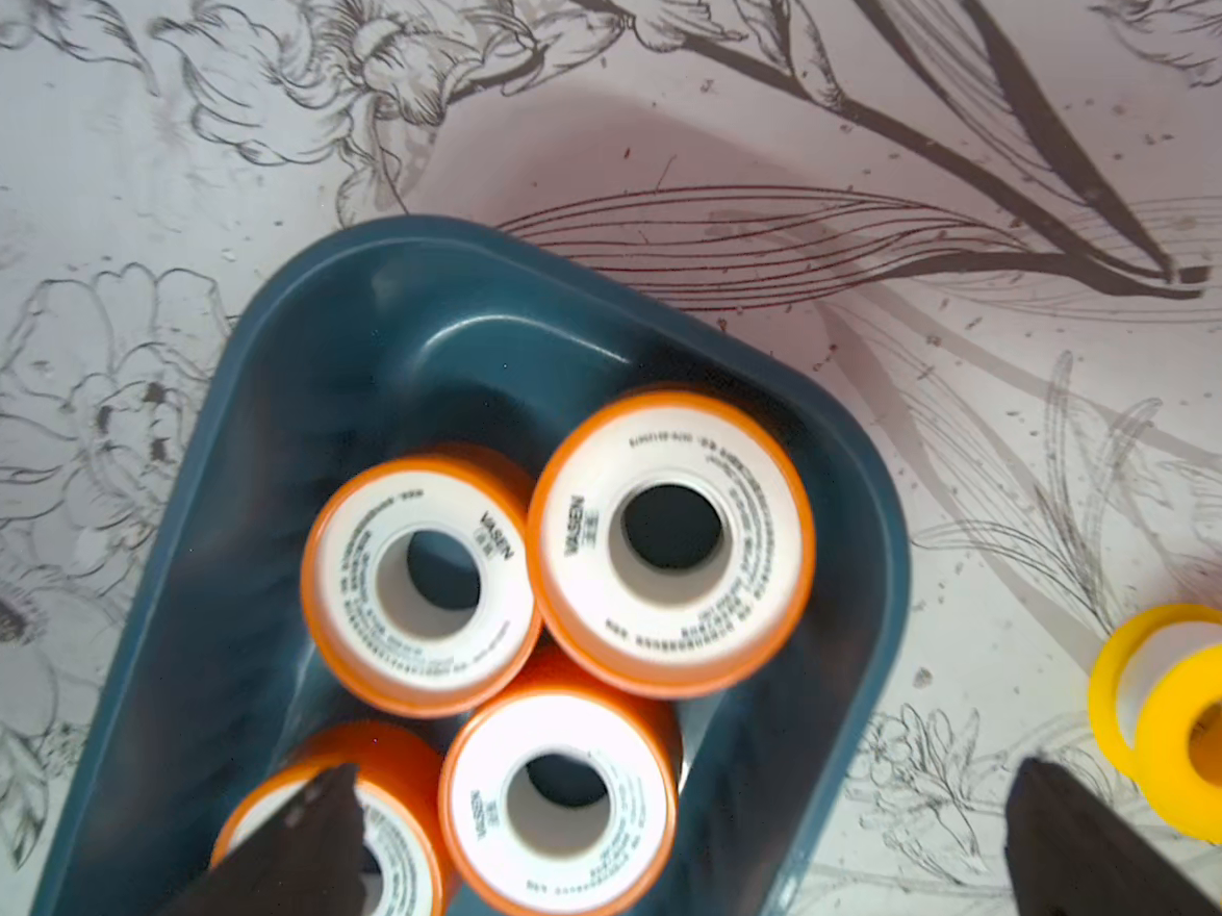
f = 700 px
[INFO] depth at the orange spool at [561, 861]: 18.9 cm
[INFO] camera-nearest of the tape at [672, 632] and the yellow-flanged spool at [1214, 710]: The tape
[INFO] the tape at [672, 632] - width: 7.0 cm
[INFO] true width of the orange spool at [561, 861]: 6.3 cm
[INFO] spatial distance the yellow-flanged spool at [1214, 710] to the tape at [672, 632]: 16.7 cm
